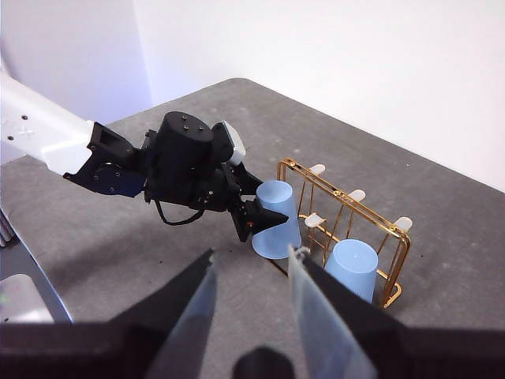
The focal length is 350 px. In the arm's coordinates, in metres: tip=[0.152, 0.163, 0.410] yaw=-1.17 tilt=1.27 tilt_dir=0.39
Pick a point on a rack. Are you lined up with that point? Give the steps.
Rack: pixel (347, 205)
Going straight down, the gripper lands at: (253, 352)
Gap right in the picture ≈ 0.129 m
Gap up in the picture ≈ 0.282 m
Picture right, in the arm's axes = (cos(yaw), sin(yaw)) = (cos(-1.17), sin(-1.17)) = (0.390, -0.921)
Picture up, in the arm's axes = (-sin(yaw), cos(yaw)) = (0.921, 0.390)
Move = gap right × picture right + gap up × picture up = 0.129 × (0.390, -0.921) + 0.282 × (0.921, 0.390) = (0.310, -0.009) m
New position = tip + move = (0.152, 0.163) + (0.310, -0.009) = (0.462, 0.154) m
Distance to move = √(0.310² + (-0.009)²) = 0.310 m
Lined up (within 0.02 m)? 0.310 ≥ 0.02, so no
